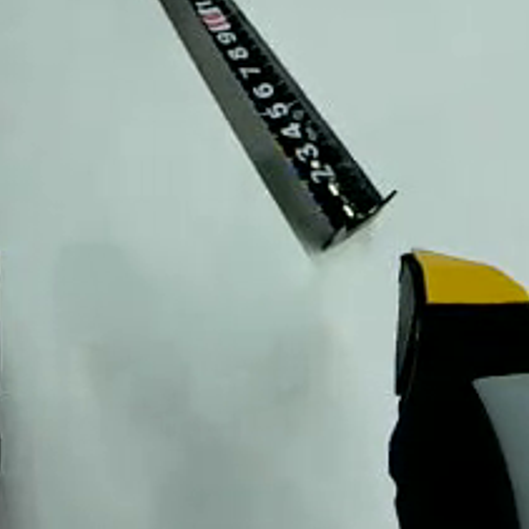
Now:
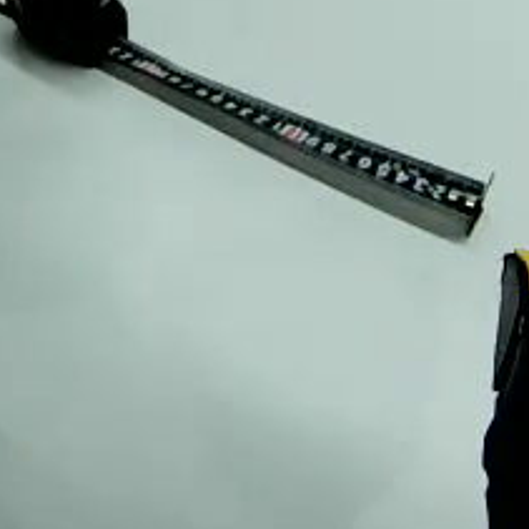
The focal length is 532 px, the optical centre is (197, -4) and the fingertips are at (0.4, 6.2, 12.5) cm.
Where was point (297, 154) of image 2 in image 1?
[204, 43]
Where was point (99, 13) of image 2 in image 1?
out of view
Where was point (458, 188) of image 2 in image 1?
[346, 184]
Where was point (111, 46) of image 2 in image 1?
out of view
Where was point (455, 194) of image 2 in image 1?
[338, 189]
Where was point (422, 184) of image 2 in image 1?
[309, 153]
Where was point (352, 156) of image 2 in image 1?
[255, 76]
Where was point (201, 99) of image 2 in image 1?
out of view
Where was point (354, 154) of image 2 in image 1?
[260, 74]
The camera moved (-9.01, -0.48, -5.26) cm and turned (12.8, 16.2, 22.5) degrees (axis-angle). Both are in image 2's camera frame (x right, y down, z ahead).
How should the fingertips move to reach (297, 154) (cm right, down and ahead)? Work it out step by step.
Same point in image 1: (204, 43)
Lens distortion: small
Without the rotation = (204, 43) rotated by (-12.8, -16.2, -22.5) degrees = (94, 192)
Disparity in x = 94 - 297 = -203 px
Pixels from centre = 94 - 197 = -103 px
Depth = (focal length · move right - pixels from centre · move ahead) / disparity = (532 · (-9.01) - (-103) · (-5.26)) / (-203) = (-4793.32 - 541.78) / (-203) = -5335.1 / (-203) = 26.3 cm
Right of the camera ≈ 5.1 cm
Down from the camera ≈ 8.2 cm
Offset = (right, down, depth) - fingertips = (5.1, 8.2, 26.3) - (0.4, 6.2, 12.5) = (4.7, 2.0, 13.8) cm
Between the fingers? no
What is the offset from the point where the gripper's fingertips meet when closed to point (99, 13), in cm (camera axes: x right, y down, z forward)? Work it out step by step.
Same point in image 1: out of view, so can't triangulate
Depth ≈ 32.5 cm
Right of the camera = (x - centre x) · depth / focal length = (99 - 197) · 32.5 / 532 = -6.0 cm
Down from the camera = (y - centre y) · depth / focal length = (13 - (-4)) · 32.5 / 532 = 1.0 cm
Offset = (right, down, depth) - fingertips = (-6.0, 1.0, 32.5) - (0.4, 6.2, 12.5) = (-6.4, -5.2, 20.0) cm
Between the fingers? no
